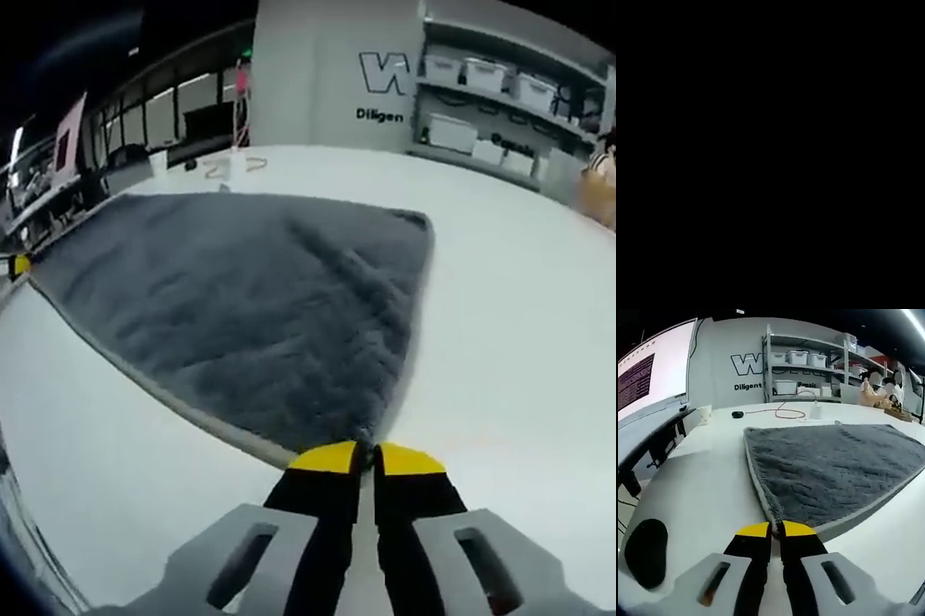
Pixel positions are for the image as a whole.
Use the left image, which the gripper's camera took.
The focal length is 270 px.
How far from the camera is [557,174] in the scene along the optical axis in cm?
78.1

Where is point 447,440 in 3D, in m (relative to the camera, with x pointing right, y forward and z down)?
(0.072, 0.118, 0.072)

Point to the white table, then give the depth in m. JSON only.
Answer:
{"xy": [562, 347], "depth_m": 0.154}

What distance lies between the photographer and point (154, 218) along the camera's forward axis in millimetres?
391

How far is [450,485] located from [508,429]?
9.4 cm

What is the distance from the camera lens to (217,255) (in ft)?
0.885

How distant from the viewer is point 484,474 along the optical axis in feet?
0.325

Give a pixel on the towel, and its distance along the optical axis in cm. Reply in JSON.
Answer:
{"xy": [242, 302], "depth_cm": 21.2}

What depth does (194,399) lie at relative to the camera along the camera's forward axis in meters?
0.146

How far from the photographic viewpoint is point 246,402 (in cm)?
14.4

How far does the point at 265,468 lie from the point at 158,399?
0.085 meters

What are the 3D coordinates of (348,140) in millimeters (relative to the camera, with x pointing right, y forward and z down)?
(323, 2268, -1638)

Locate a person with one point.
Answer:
[608, 180]

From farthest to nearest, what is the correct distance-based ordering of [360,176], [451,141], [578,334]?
[451,141] > [360,176] > [578,334]

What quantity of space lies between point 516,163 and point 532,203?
1.595 m

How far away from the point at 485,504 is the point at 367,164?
747 millimetres

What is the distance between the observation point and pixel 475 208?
407mm

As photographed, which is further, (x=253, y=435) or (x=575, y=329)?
(x=575, y=329)

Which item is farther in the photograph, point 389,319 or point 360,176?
point 360,176

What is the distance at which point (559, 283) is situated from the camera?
0.225 m
